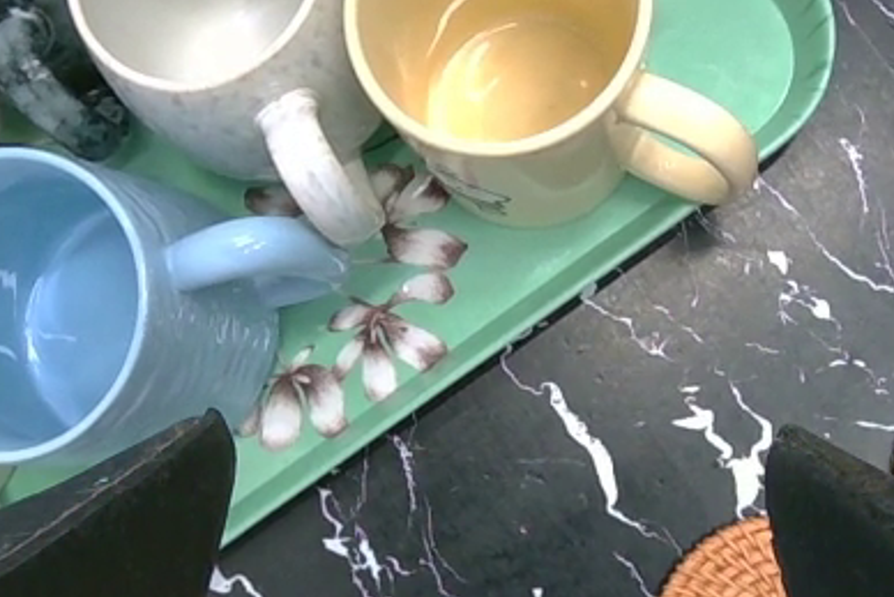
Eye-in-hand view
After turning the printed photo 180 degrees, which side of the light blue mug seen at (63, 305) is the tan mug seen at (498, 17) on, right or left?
left
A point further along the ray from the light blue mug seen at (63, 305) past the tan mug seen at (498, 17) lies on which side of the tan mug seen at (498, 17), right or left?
right
